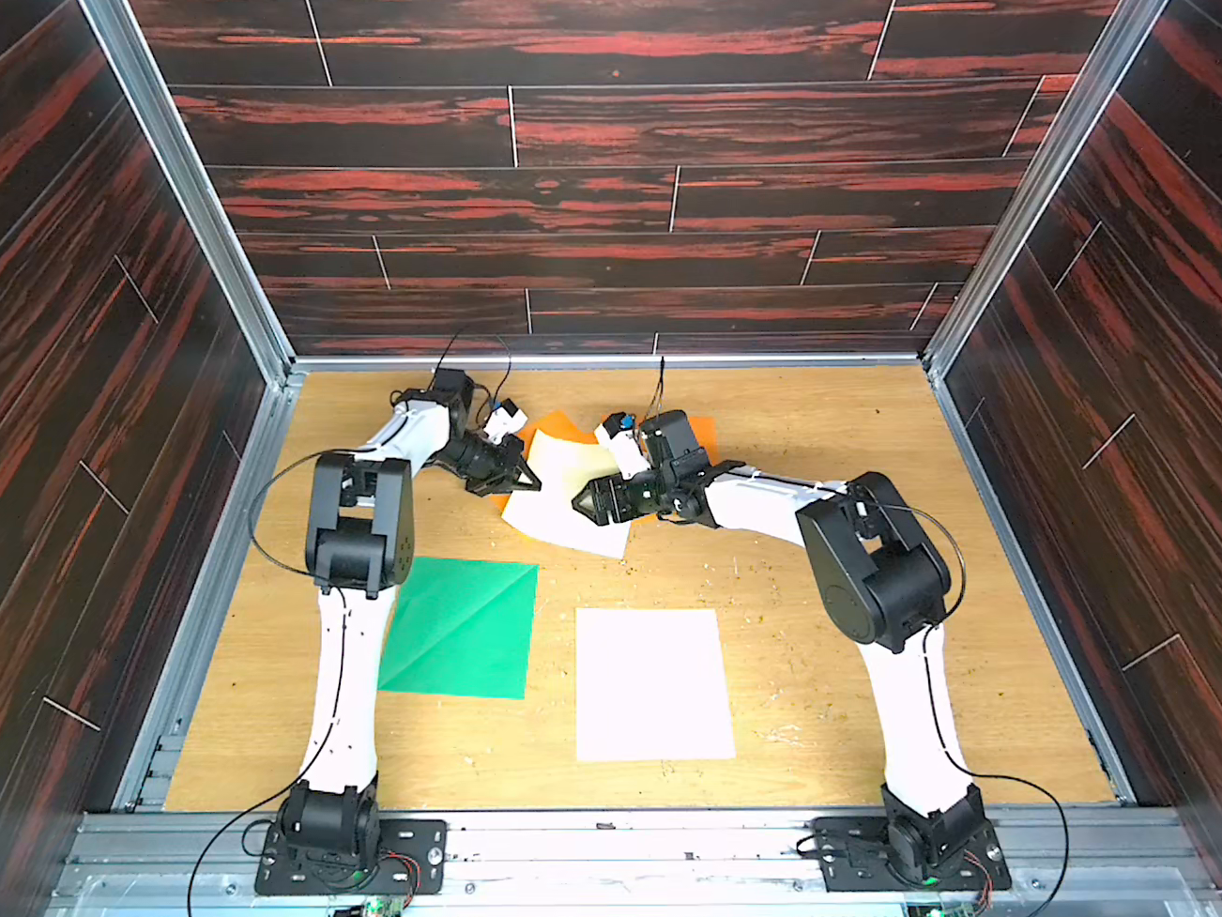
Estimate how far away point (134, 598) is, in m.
0.87
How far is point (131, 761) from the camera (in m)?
0.86
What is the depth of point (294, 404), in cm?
120.0
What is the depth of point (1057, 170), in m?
0.95
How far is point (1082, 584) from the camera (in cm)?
92.1
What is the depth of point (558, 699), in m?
0.87
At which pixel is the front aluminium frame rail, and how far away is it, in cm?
(726, 871), 73.9 cm
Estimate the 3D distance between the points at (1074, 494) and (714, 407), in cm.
51.3
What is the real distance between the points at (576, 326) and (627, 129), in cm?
37.6
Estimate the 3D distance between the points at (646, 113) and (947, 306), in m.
0.65
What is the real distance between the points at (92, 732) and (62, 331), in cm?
46.0
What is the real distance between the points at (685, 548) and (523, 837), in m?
0.42
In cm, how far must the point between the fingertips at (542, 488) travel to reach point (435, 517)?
16.7
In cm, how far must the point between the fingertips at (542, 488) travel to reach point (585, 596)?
18.8
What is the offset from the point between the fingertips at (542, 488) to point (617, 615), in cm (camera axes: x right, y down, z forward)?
10.8, 16.3, -12.2
